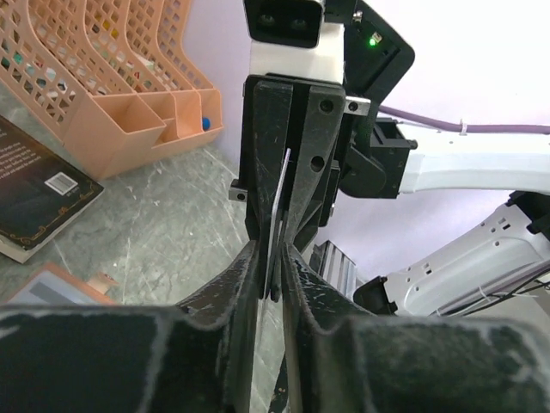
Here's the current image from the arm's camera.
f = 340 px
**what sideways move puts the gripper in line with the black book? Answer in a sentence.**
It comes to 25.4 centimeters to the left.

**What's the along-axis gap between the gripper tips and the black book? Tell me briefly.**
Roughly 16.3 centimeters.

